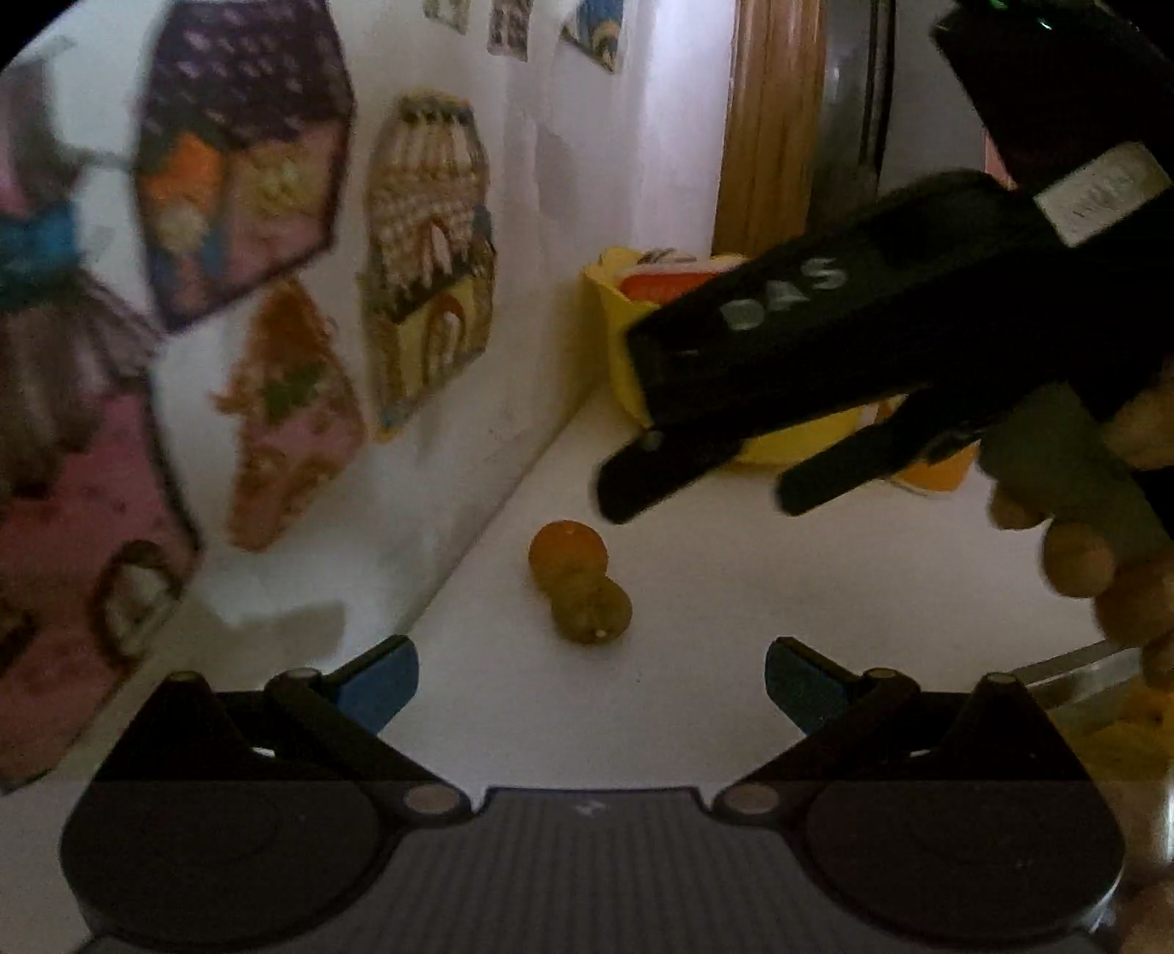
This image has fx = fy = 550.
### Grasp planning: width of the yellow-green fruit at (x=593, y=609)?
3.0 centimetres

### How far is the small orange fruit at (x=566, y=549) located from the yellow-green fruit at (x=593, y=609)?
3.0 centimetres

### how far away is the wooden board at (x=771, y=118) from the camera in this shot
32.8 centimetres

